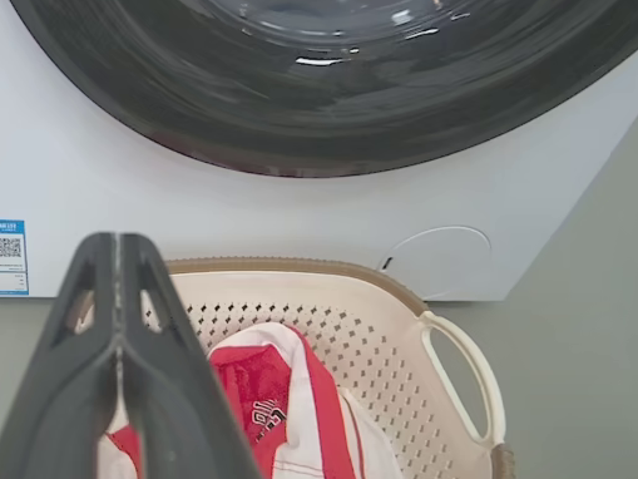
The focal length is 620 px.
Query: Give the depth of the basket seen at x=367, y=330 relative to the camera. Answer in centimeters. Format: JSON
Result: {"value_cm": 57.6}
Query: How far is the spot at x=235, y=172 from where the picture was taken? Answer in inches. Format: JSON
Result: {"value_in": 21.1}
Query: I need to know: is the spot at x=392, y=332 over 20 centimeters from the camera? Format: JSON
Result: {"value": true}
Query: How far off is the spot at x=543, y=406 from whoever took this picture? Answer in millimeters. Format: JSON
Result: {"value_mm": 715}
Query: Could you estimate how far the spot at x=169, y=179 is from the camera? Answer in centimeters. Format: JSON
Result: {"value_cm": 52.3}
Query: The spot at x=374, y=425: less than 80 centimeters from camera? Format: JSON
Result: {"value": true}
